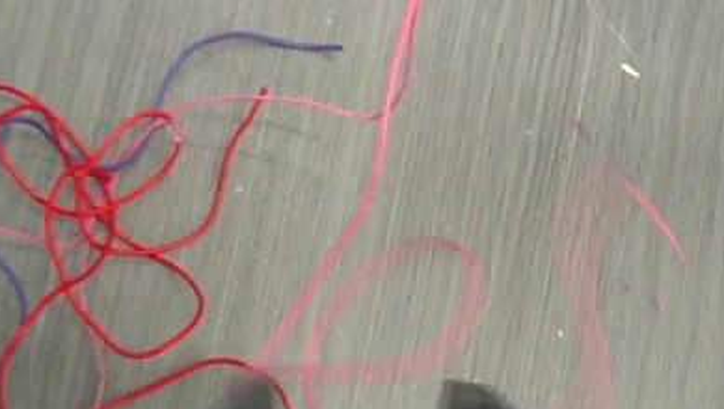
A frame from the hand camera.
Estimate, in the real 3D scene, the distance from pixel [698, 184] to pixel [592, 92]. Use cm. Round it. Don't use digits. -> Six centimetres.
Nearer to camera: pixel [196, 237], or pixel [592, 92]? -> Pixel [196, 237].
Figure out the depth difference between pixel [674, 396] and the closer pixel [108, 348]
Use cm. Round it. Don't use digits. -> Five centimetres.
